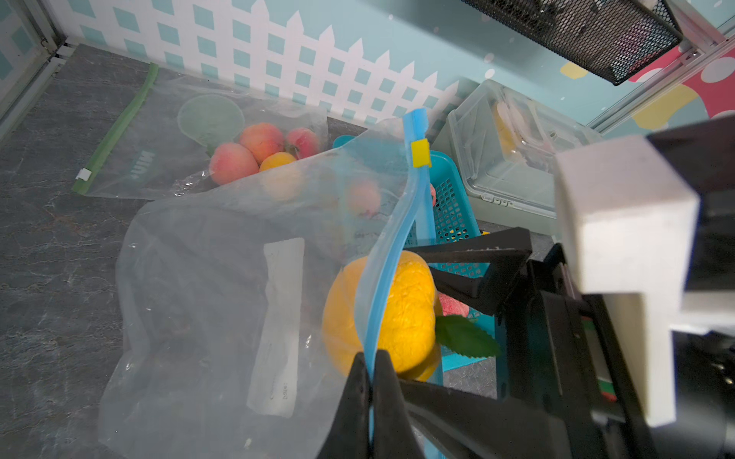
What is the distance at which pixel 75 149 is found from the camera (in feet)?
1.19

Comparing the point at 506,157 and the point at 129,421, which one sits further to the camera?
the point at 506,157

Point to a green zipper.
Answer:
(119, 122)

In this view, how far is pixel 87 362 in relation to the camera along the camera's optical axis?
0.922ft

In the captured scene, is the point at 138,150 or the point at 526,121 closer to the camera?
the point at 138,150

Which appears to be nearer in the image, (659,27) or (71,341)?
(71,341)

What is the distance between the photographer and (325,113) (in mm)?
619

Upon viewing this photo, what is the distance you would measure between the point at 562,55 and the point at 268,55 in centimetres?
51.2

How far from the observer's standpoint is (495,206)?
55.4 centimetres

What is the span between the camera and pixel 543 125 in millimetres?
540

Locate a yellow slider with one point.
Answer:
[420,152]

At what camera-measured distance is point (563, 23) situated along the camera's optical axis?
1.142 feet

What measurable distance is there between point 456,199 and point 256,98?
1.474 ft

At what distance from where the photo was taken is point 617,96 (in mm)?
681

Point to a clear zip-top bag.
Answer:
[222,278]

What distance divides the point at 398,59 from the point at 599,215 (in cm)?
57.9

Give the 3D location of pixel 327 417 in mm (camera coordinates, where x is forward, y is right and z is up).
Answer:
(333, -57, -238)

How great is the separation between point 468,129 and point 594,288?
0.54m

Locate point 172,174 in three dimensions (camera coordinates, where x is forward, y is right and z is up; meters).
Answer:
(0.401, -0.311, 0.070)

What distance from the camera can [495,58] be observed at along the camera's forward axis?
0.57 metres
